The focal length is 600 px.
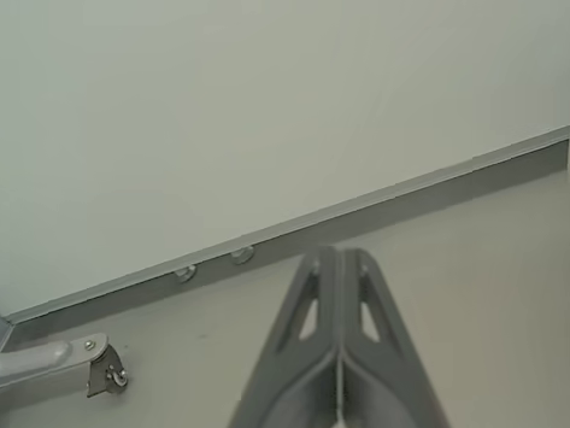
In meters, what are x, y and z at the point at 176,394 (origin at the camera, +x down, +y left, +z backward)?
(0.224, 0.133, -0.741)

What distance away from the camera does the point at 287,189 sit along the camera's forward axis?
77.5 cm

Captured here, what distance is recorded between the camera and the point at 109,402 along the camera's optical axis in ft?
2.58

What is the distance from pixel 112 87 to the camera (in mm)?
708

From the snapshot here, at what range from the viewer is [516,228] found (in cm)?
68.5

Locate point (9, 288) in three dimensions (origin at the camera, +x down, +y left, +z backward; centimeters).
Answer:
(11.2, 41.0, -90.2)

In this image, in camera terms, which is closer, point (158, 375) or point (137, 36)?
point (137, 36)

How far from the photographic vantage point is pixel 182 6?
2.129 feet

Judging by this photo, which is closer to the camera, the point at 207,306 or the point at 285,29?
the point at 285,29

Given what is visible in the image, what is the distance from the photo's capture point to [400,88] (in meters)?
0.68

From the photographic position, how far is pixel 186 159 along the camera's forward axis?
0.76 meters

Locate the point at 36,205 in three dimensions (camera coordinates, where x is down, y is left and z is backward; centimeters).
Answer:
(-1.1, 33.2, -81.3)

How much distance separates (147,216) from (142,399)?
0.24 m

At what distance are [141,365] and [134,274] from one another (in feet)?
0.44

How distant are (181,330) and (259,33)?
1.381 ft

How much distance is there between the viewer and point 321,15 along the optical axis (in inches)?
25.27

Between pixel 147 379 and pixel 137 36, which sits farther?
pixel 147 379

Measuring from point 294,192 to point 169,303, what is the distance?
0.28 meters

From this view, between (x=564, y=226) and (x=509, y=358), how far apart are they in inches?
7.27

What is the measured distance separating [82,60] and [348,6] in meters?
0.31

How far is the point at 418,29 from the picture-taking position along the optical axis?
2.104 ft
